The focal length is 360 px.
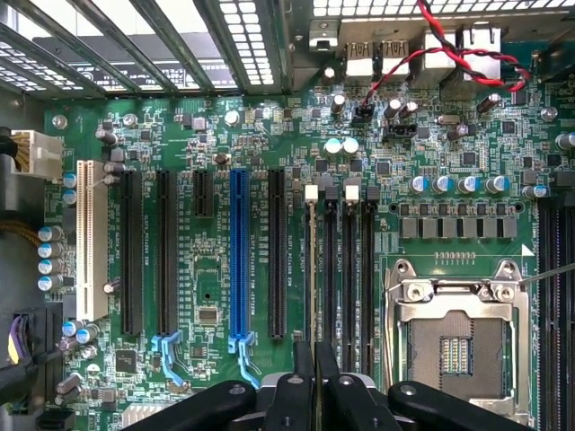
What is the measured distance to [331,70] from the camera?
0.184 meters

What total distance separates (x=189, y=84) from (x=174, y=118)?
0.067 ft

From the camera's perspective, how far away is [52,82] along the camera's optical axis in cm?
18.1

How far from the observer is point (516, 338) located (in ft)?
0.619

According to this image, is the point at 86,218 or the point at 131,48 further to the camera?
the point at 86,218

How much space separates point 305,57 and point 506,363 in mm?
196

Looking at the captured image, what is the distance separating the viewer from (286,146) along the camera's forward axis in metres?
0.199

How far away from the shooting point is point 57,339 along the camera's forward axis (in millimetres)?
197

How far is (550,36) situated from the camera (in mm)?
173

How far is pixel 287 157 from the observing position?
0.198 meters

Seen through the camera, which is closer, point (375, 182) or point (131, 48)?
point (131, 48)

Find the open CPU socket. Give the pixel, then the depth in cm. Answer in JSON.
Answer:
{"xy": [458, 346], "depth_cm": 19.0}

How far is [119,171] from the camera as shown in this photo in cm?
19.7

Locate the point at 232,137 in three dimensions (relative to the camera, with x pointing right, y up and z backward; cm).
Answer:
(-3.1, 4.6, -20.0)

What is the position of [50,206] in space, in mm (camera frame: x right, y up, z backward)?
(-137, 8, -204)

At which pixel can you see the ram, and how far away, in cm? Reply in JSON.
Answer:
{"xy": [311, 268], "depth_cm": 18.8}

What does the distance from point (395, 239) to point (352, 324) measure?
53mm

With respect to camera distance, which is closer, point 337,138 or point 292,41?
point 292,41

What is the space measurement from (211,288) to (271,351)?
49 millimetres
